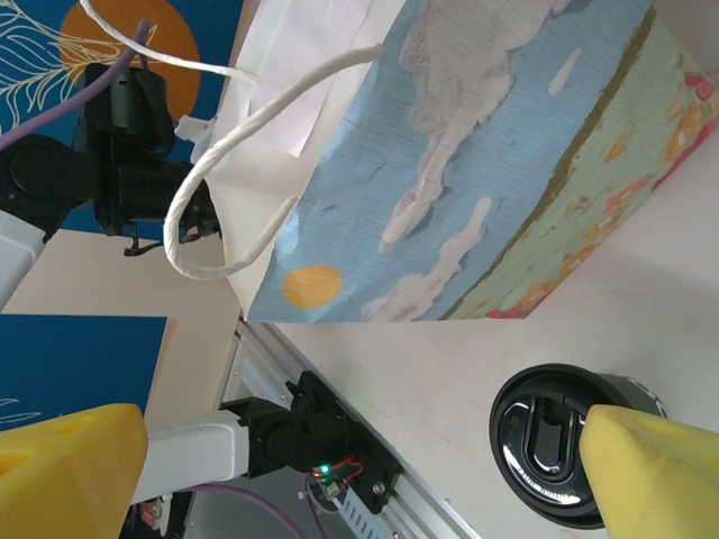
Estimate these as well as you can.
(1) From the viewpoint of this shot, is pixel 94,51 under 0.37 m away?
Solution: No.
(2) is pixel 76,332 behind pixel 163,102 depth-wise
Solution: Yes.
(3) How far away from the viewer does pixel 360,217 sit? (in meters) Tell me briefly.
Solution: Maybe 0.19 m.
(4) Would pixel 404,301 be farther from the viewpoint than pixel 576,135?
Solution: Yes.
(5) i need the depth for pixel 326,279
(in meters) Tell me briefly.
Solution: It's 0.21 m away.
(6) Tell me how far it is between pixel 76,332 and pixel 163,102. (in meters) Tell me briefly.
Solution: That's roughly 0.41 m.
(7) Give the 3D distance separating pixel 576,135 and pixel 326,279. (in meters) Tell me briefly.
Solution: It comes to 0.14 m.
